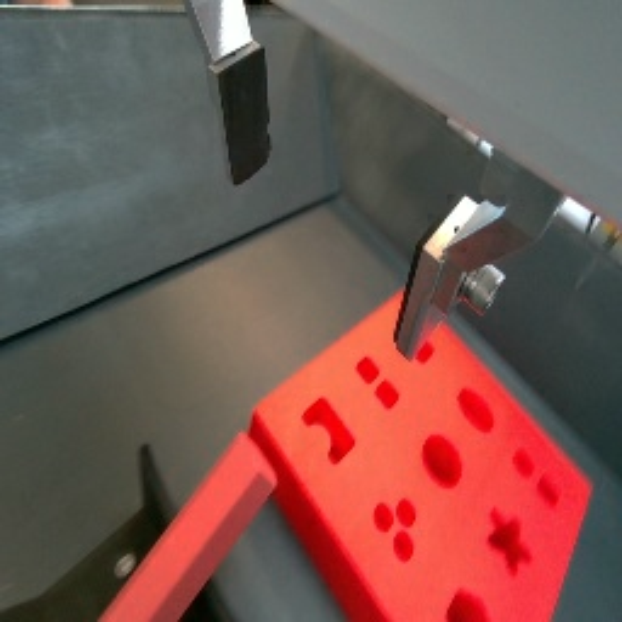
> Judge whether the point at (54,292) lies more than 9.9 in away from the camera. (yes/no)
Yes
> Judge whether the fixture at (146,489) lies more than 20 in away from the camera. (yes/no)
No
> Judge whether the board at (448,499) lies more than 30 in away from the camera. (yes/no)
No
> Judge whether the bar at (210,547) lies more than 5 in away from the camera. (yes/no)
Yes
